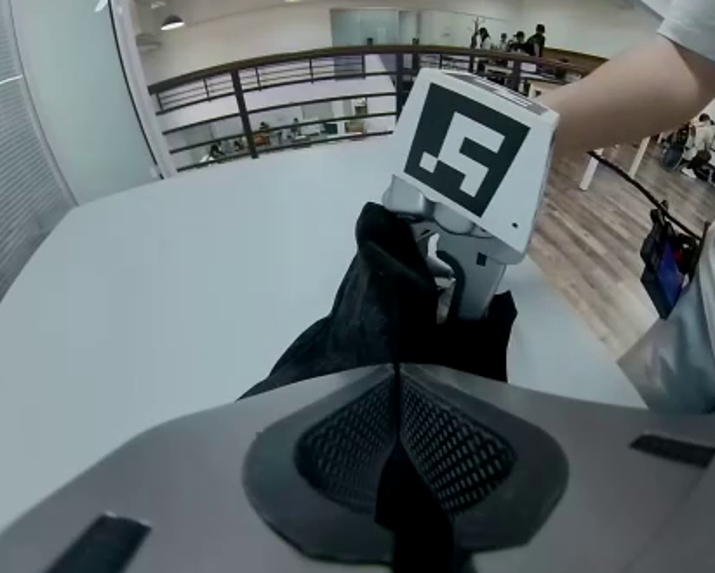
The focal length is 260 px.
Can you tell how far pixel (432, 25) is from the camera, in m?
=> 3.64
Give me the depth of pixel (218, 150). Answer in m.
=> 2.68
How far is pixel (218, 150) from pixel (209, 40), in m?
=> 2.48
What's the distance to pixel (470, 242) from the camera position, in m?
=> 0.16
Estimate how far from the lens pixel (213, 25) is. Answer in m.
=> 2.74
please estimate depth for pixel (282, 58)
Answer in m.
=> 1.40
